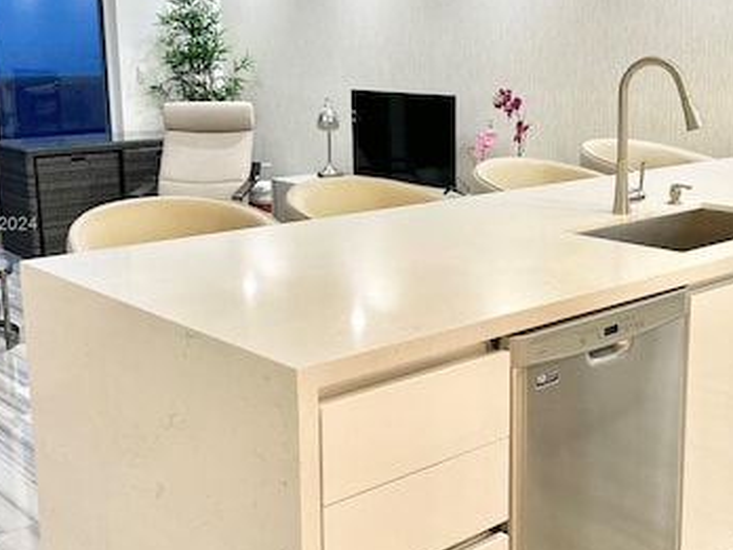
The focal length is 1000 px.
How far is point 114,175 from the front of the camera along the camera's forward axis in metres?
6.51

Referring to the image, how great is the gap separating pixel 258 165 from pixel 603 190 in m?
3.32

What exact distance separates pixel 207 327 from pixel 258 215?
50.9 inches

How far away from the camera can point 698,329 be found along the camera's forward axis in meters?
2.07

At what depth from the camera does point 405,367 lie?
1.60 meters

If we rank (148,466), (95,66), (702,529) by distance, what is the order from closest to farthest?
(148,466) → (702,529) → (95,66)

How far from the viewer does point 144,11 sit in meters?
7.11

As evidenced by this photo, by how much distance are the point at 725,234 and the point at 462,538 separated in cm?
145

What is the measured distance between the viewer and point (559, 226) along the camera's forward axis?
99.1 inches

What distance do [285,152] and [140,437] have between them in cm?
533

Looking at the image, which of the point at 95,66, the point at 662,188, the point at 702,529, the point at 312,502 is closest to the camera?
the point at 312,502

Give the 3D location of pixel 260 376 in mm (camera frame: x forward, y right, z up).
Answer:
(1509, -155, -148)

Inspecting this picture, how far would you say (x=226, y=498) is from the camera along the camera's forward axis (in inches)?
64.7

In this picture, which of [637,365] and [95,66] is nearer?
[637,365]

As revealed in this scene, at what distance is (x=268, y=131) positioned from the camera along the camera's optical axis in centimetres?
720

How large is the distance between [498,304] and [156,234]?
1445mm

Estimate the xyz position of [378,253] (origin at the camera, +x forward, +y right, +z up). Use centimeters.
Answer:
(220, 3, 5)

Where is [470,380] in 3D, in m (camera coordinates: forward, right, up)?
(1.65, 0.17, -0.17)

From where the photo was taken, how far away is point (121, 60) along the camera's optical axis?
713 cm

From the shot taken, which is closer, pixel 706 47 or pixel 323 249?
pixel 323 249

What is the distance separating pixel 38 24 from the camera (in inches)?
273

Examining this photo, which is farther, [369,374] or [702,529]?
[702,529]

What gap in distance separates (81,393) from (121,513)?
0.25 m
